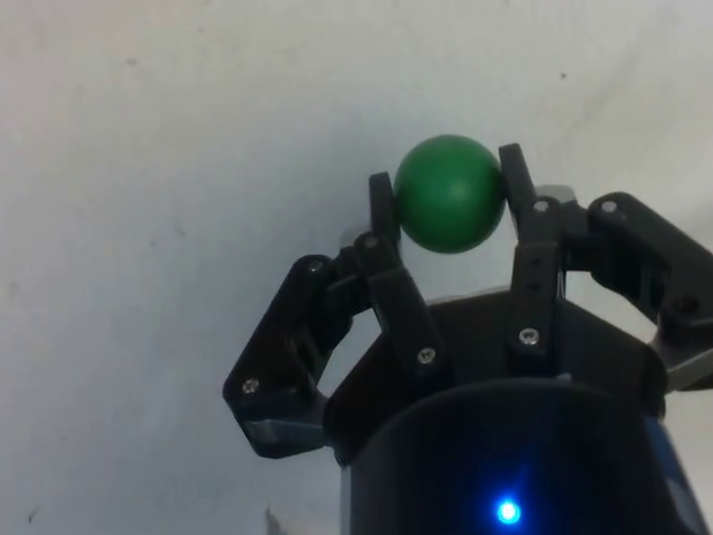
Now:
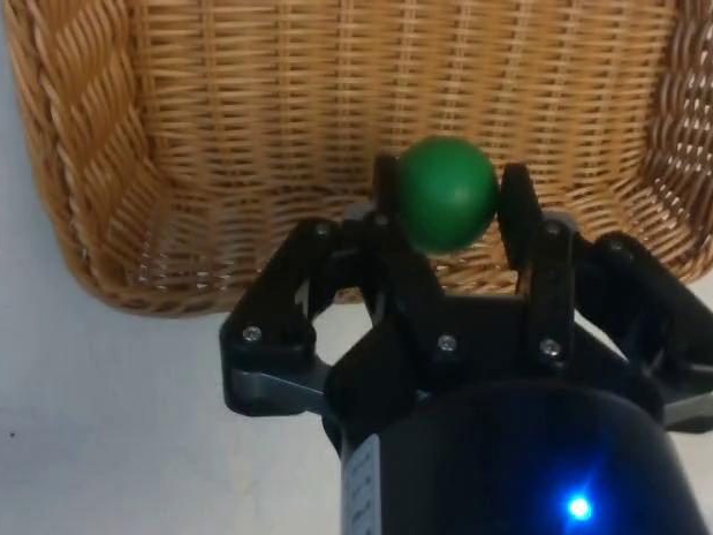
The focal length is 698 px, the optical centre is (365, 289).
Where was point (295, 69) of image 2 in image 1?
out of view
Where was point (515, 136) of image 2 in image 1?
out of view
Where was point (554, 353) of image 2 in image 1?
moved
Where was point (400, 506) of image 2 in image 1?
on the gripper
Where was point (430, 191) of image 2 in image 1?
moved
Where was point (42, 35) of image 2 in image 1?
out of view
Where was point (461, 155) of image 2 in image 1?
moved
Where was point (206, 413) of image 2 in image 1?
out of view
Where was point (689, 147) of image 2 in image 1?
out of view
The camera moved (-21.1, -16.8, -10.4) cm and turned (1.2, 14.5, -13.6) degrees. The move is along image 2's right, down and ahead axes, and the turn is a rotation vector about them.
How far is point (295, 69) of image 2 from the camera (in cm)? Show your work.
Same point in image 1: out of view, so can't triangulate
Estimated depth ~ 29.4 cm
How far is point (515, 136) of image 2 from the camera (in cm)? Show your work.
Same point in image 1: out of view, so can't triangulate
Estimated depth ~ 33.0 cm
